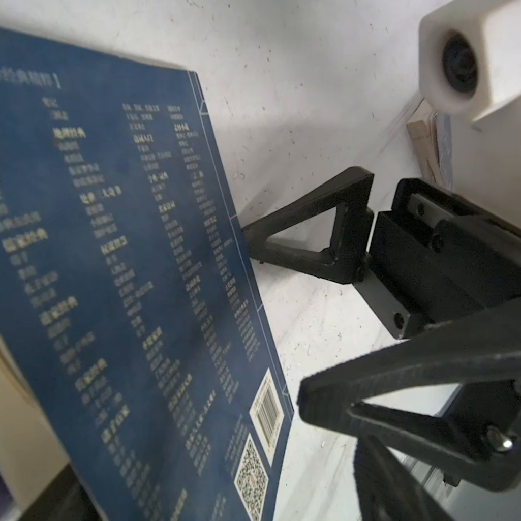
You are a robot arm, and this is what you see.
How do I get my jaws over to the blue book located at (25, 156)? Need all three directions. Answer in a sentence. Answer: The fingertips need to go 4.8 centimeters to the left, 7.1 centimeters up and 2.0 centimeters forward.
